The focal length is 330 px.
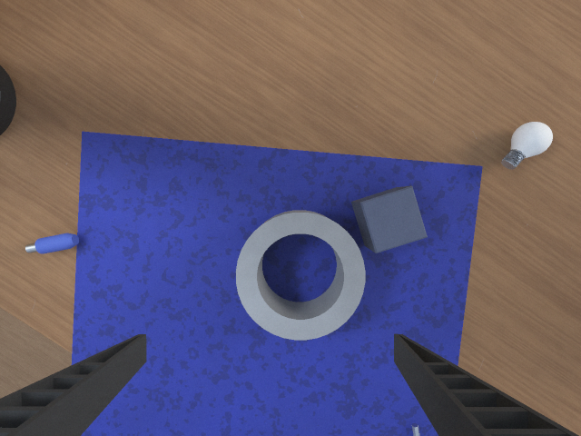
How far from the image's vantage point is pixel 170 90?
0.322 metres

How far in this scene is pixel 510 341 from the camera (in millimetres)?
336

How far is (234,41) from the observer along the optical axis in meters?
0.318

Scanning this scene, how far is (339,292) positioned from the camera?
28.8 centimetres

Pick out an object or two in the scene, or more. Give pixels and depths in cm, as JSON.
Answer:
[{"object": "bulb", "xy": [527, 143], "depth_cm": 29.7}, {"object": "cube", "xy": [389, 219], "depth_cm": 28.1}, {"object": "plug", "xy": [53, 243], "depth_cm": 31.5}]

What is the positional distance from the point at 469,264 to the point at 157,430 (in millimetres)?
367

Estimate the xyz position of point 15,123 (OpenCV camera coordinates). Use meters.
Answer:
(-0.274, -0.094, 0.325)

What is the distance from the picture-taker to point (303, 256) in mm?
331

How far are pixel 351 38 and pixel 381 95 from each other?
2.45 inches

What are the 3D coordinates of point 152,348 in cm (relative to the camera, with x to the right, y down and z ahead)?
(-14.3, 13.5, 33.8)

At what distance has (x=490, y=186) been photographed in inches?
12.82

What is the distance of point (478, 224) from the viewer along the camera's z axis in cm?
32.8

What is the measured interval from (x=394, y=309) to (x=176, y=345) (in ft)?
0.748

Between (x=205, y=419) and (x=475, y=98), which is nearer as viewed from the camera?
(x=475, y=98)

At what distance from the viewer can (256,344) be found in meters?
0.337

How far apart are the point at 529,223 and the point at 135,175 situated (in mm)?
399
